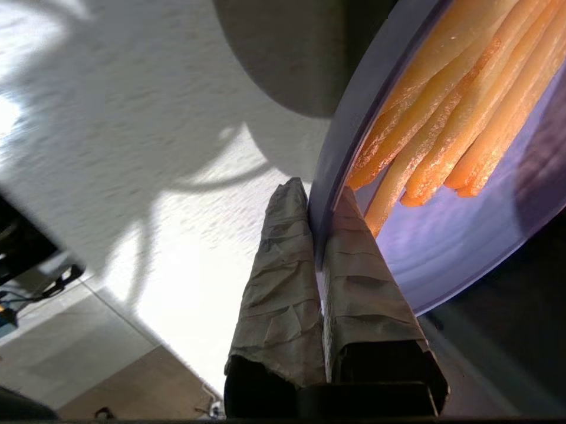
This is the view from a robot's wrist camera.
Question: Point <96, 369> or the fries at <463, 118>: which one is farther away from the camera? Answer in a sentence. Not visible? Then just say null.
Answer: Between point <96, 369> and the fries at <463, 118>, the object deeper in the scene is point <96, 369>.

Question: Give the depth of point <520, 404> relative to the camera. Answer in a sentence.
Answer: The distance from the camera to point <520, 404> comes out to 0.206 metres.

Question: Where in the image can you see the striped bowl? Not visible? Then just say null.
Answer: null

Question: Distance of the plate at <487, 235> relative to point <517, 161>? Answer in a sentence. Not visible? Then just say null.
Answer: The actual distance between point <517, 161> and the plate at <487, 235> is close to 0.045 metres.

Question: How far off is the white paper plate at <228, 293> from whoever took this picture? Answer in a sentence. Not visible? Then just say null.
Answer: null

Question: What's the 3D distance point <32, 59> to point <500, 78>? Answer in a sentence.
Answer: Measured point to point, point <32, 59> and point <500, 78> are 0.178 metres apart.

